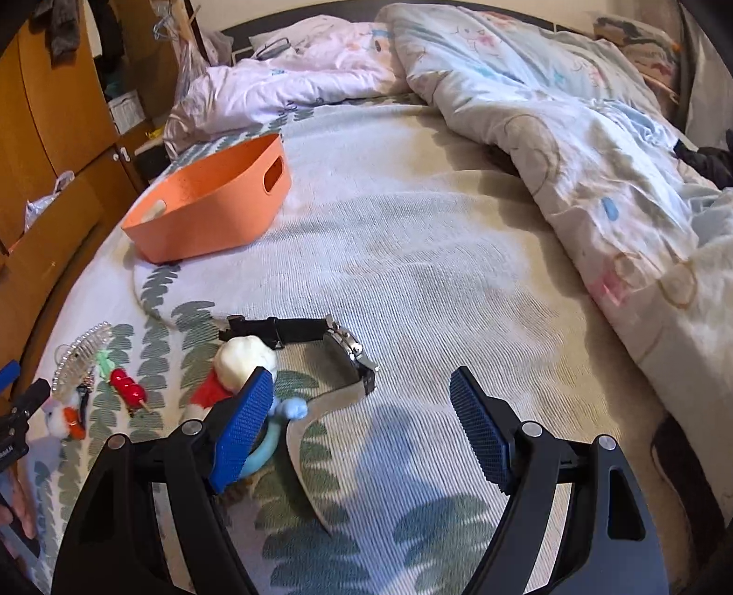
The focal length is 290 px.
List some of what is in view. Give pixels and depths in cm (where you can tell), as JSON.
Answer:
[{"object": "plush hair tie", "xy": [244, 358]}, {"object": "rumpled duvet", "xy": [575, 137], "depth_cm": 19.4}, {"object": "blue ring", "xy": [263, 452]}, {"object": "black-strapped watch", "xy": [303, 330], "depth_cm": 17.2}, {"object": "orange basket", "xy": [216, 216], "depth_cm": 22.0}]

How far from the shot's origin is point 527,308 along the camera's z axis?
0.173 meters

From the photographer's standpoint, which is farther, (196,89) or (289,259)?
(196,89)

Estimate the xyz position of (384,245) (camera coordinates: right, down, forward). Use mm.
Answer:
(15, -43, 235)

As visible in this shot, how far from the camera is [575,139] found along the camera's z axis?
0.194 metres

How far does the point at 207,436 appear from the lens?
0.068m

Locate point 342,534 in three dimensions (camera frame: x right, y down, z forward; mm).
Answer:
(-10, 106, 97)

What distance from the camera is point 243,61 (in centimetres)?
56.5

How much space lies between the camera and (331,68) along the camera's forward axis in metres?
0.593

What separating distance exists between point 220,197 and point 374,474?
0.736ft

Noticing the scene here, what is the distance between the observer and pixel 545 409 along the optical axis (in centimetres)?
13.2

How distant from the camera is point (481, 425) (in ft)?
0.265

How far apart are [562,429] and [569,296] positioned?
9.9 cm

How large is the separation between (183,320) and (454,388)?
199 millimetres

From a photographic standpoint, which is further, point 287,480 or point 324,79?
point 324,79

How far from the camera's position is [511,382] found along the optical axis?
146 mm

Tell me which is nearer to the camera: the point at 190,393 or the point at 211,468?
the point at 211,468

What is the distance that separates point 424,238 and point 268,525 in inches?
8.81
